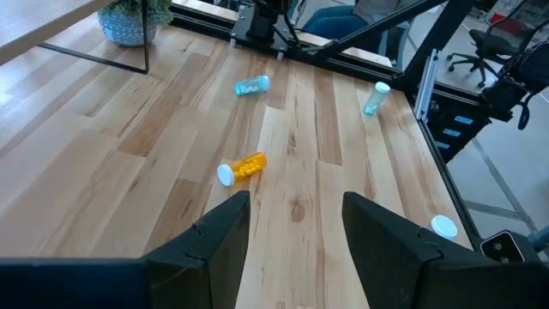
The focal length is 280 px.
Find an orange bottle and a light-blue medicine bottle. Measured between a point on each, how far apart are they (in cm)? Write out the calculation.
Orange bottle: at (249, 166), depth ≈ 35.9 cm
Light-blue medicine bottle: at (382, 89), depth ≈ 51.9 cm
Offset across the image ≈ 27.0 cm
Depth offset = 51.9 − 35.9 = 16.0 cm
Straight-line distance = √(offset across the image² + depth offset²) = √(27.0² + 16.0²) = 31.4 cm
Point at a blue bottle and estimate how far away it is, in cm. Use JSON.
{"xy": [254, 85], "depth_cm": 49.4}
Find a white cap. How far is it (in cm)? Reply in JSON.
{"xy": [226, 175], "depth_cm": 33.9}
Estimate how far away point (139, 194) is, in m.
0.31
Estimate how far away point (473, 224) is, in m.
0.41
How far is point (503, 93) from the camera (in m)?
0.65
